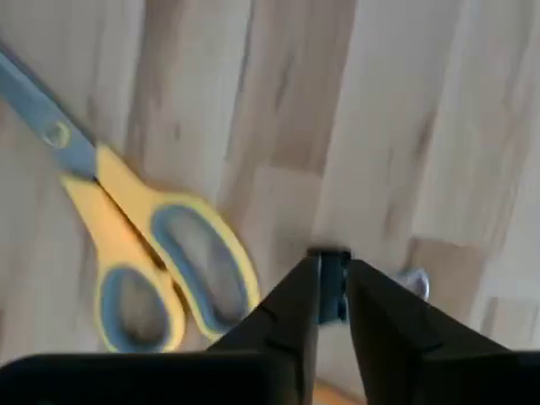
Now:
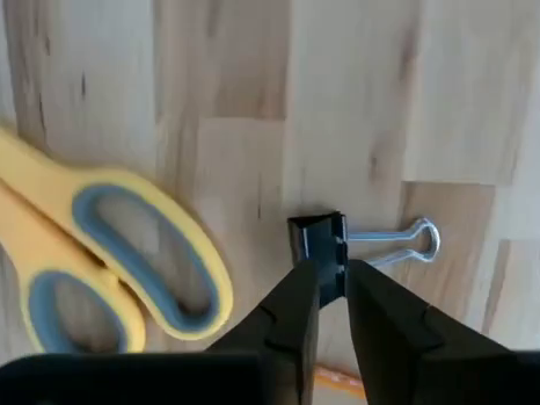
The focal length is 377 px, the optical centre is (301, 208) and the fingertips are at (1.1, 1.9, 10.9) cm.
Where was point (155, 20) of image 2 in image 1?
[239, 91]
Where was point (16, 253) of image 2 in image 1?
[102, 248]
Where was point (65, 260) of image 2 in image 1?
[137, 259]
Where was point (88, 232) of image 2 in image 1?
[159, 241]
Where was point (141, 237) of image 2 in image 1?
[197, 251]
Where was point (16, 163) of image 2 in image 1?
[118, 180]
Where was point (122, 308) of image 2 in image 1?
[171, 306]
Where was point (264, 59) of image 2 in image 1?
[314, 127]
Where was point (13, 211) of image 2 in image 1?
[108, 216]
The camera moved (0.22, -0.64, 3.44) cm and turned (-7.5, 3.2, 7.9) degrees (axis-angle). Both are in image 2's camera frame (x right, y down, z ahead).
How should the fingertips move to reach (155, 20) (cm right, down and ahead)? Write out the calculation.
In image 1: (239, 91)
Lens distortion: small
Without the rotation = (239, 91) rotated by (7.5, -3.2, -7.9) degrees = (193, 45)
Shift in x = 193 - 155 = 38 px
Pixels from centre = 193 - 301 = -108 px
Depth = (focal length * move right - pixels from centre * move ahead) / shift = (377 * 0.22 - (-108) * 3.44) / 38 = (82.94 - (-371.52)) / 38 = 454.46 / 38 = 12.0 cm
Right of the camera = (x - centre x) * depth / focal length = (155 - 301) * 12.0 / 377 = -4.6 cm
Down from the camera = (y - centre y) * depth / focal length = (20 - 208) * 12.0 / 377 = -6.0 cm
Offset = (right, down, depth) - fingertips = (-4.6, -6.0, 12.0) - (1.1, 1.9, 10.9) = (-5.7, -7.9, 1.1) cm
Would the fingertips close on that exact spot? no
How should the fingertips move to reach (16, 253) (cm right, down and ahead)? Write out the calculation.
In image 1: (102, 248)
Lens distortion: small
Without the rotation = (102, 248) rotated by (7.5, -3.2, -7.9) degrees = (81, 228)
Shift in x = 81 - 16 = 65 px
Pixels from centre = 81 - 301 = -220 px
Depth = (focal length * move right - pixels from centre * move ahead) / shift = (377 * 0.22 - (-220) * 3.44) / 65 = (82.94 - (-756.8)) / 65 = 839.74 / 65 = 12.9 cm
Right of the camera: about -9.9 cm
Down from the camera: about 1.6 cm
Offset = (right, down, depth) - fingertips = (-9.9, 1.6, 12.9) - (1.1, 1.9, 10.9) = (-11.0, -0.3, 2.0) cm
Would the fingertips close on that exact spot? no
